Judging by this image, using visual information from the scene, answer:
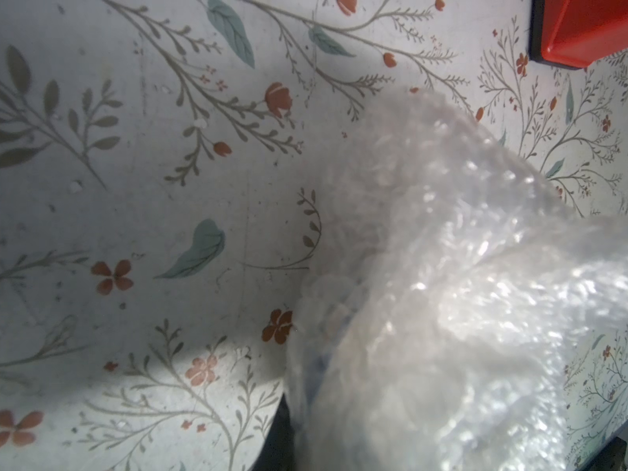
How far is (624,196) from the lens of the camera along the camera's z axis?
0.898ft

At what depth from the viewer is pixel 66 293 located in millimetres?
89

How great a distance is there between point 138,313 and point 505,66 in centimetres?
23.7

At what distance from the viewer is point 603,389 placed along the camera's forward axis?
323mm

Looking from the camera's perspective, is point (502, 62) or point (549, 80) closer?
point (502, 62)

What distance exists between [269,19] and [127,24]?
0.161 ft

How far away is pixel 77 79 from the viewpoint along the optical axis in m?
0.08

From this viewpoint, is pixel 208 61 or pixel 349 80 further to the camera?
pixel 349 80

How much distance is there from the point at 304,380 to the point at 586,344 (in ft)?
1.20

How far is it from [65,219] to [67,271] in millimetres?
16

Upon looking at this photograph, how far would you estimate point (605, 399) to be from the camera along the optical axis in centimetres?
33.1

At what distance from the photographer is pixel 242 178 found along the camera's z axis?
0.11m

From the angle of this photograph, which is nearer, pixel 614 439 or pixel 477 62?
pixel 477 62

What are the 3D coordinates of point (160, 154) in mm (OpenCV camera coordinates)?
(-55, -27, 95)

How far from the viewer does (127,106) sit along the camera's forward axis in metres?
0.09

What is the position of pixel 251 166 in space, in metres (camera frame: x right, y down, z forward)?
(-0.026, -0.027, 0.109)

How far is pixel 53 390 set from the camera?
0.09 m
